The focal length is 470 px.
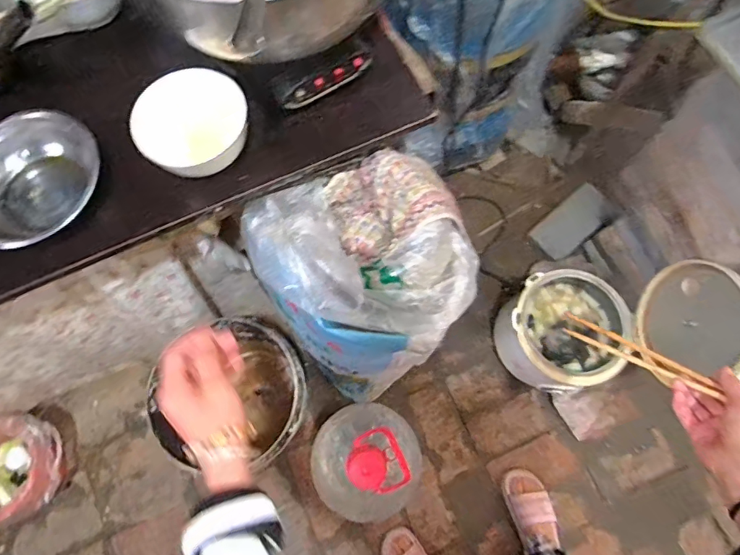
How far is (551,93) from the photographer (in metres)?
1.42

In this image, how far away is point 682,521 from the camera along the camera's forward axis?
125.8 cm

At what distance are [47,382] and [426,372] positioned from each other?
935 mm

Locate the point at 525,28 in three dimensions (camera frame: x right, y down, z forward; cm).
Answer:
(30.1, -48.4, 92.5)

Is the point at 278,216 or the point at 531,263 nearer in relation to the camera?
the point at 278,216

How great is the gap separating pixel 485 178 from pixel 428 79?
74.2 cm

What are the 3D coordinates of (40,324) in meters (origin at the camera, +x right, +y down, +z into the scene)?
(-0.589, 0.084, 0.824)

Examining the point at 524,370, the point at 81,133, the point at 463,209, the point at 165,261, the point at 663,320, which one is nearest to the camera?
the point at 81,133

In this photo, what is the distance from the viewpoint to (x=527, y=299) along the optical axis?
1.15 meters

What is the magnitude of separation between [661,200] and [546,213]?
0.35 meters

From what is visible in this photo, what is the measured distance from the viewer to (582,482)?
1247 millimetres

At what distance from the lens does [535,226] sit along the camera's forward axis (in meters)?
1.43

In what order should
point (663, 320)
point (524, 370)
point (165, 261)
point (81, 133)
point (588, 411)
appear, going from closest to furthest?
1. point (81, 133)
2. point (165, 261)
3. point (663, 320)
4. point (524, 370)
5. point (588, 411)

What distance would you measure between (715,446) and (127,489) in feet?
4.12

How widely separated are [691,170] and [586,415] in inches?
26.09

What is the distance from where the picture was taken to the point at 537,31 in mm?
952

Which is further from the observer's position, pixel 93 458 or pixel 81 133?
pixel 93 458

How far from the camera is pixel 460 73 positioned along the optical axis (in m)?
0.95

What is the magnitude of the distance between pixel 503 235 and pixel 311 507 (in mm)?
921

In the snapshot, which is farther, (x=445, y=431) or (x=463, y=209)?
(x=463, y=209)

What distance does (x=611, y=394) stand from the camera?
129.7 cm

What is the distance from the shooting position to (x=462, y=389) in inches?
50.22

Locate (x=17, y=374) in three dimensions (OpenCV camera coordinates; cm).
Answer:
(-77.8, 21.4, 101.5)
